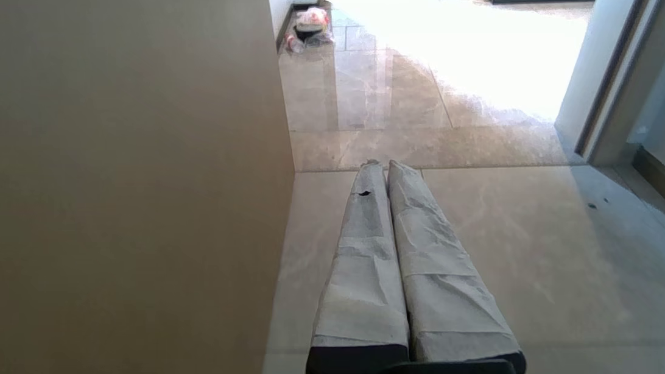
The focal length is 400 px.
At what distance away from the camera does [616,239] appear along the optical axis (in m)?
0.981

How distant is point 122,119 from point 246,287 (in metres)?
0.420

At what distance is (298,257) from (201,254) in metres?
0.501

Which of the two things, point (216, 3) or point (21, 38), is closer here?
point (21, 38)

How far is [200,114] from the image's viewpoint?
536mm

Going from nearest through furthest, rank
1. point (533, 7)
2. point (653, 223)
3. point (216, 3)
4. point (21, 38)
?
1. point (21, 38)
2. point (216, 3)
3. point (653, 223)
4. point (533, 7)

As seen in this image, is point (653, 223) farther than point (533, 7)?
No

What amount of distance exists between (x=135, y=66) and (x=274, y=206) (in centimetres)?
61.1

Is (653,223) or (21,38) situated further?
(653,223)

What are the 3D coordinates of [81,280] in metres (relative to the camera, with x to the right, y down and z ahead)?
(-0.184, 0.069, 0.300)

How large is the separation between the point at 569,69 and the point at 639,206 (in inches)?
38.05

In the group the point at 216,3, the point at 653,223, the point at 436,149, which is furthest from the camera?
the point at 436,149

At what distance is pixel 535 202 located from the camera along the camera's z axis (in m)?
1.111

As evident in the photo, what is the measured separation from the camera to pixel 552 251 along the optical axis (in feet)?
3.170

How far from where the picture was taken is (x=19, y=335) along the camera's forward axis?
0.245 meters

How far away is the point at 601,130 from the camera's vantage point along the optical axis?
1.159 m

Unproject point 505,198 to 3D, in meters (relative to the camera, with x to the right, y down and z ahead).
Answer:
(0.502, 0.033, 1.132)

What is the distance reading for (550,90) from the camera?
1.639m

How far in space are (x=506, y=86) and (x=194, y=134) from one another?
5.050 ft

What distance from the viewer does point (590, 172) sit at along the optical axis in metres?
1.201

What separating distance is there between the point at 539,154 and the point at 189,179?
1.176 metres

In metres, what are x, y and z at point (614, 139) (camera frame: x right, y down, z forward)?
(0.858, -0.144, 1.168)

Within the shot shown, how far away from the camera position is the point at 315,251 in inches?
40.11
